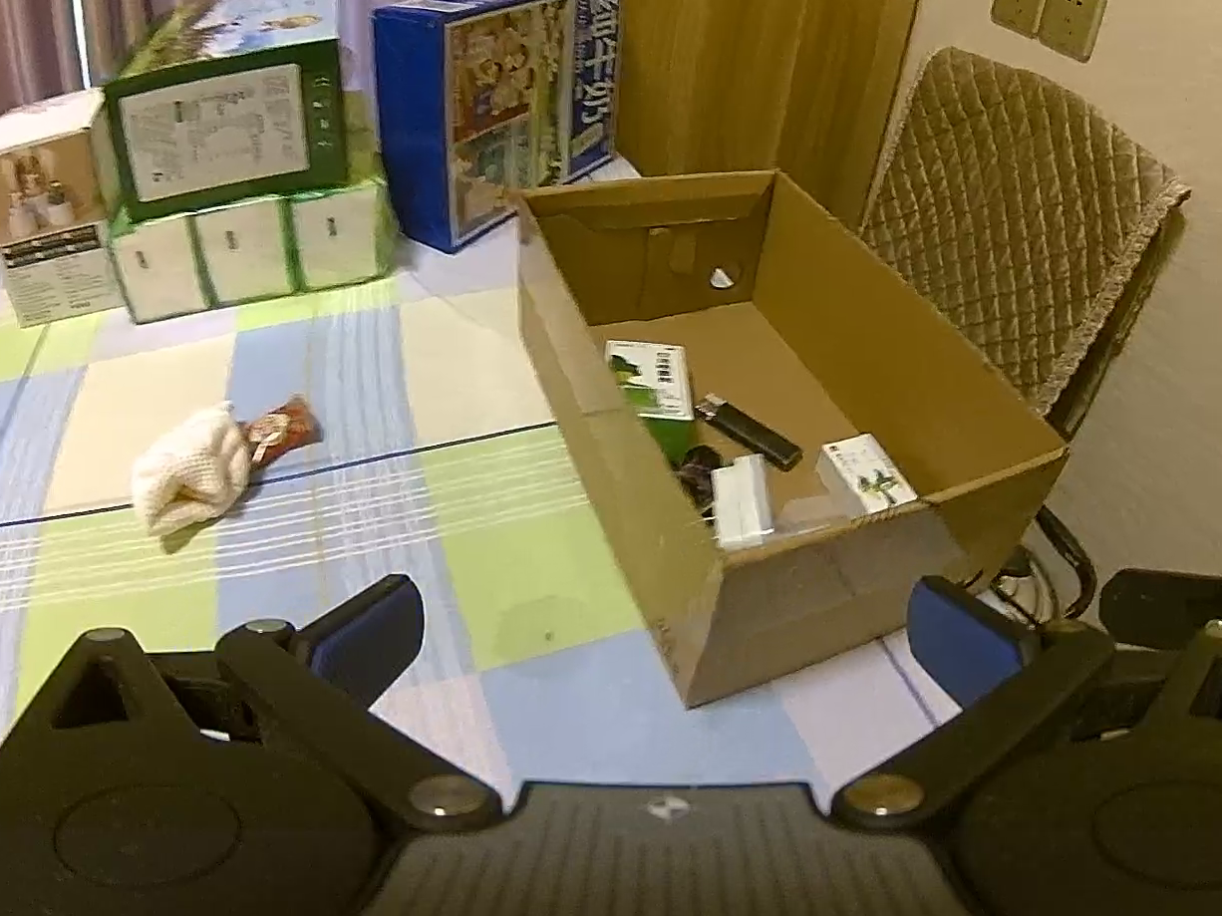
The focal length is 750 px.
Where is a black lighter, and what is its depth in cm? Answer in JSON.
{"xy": [753, 432], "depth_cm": 51.9}
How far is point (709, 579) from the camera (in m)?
0.294
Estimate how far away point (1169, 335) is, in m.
0.721
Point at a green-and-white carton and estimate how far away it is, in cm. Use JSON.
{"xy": [653, 377], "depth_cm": 49.6}
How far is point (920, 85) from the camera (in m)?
0.902
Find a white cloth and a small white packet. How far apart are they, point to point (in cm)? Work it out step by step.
White cloth: pixel (189, 466), depth ~ 38.8 cm
Small white packet: pixel (867, 471), depth ~ 47.2 cm
Difference in the image plane ~ 42.3 cm
Depth difference = 47.2 - 38.8 = 8.4 cm
Straight-line distance = sqrt(difference in the image plane**2 + depth difference**2) = sqrt(42.3**2 + 8.4**2) = 43.1 cm
